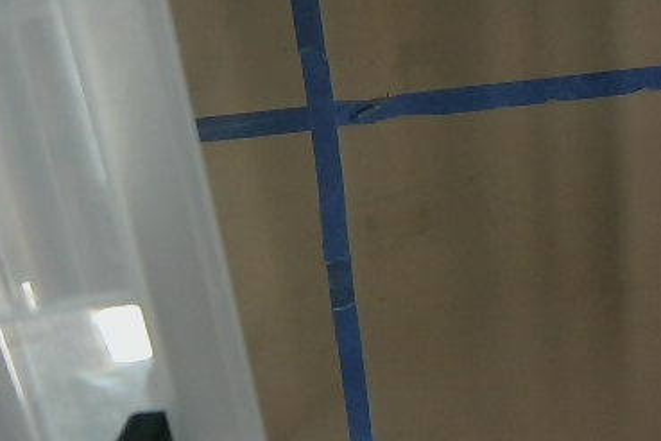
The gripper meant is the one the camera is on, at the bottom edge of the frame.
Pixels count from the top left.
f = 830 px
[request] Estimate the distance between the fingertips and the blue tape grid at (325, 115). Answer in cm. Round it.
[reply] 17
